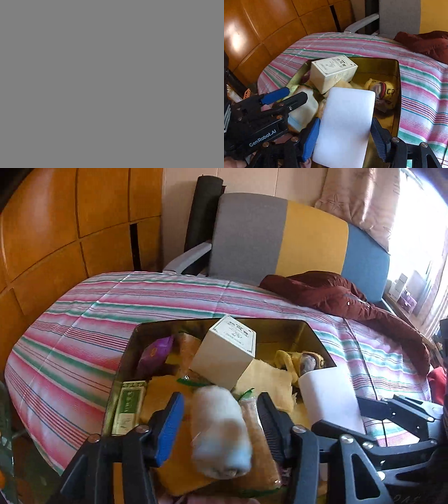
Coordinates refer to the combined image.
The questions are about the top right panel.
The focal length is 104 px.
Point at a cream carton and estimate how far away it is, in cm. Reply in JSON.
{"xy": [333, 72], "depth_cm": 19.3}
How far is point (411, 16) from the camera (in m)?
0.524
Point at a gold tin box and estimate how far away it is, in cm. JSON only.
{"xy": [396, 91], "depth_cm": 16.8}
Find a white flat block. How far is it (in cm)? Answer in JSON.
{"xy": [345, 128], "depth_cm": 10.7}
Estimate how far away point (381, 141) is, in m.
0.077
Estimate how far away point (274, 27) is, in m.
0.564
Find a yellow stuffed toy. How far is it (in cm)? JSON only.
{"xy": [383, 91], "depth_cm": 16.9}
